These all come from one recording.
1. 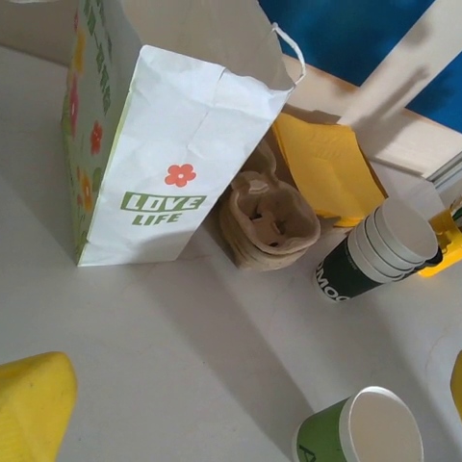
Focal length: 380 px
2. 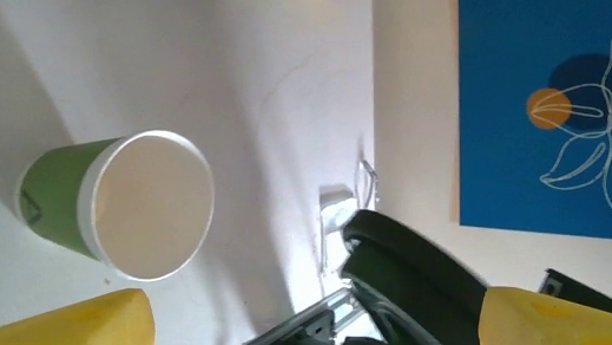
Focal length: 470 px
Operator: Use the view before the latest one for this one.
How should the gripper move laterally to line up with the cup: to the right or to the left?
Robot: right
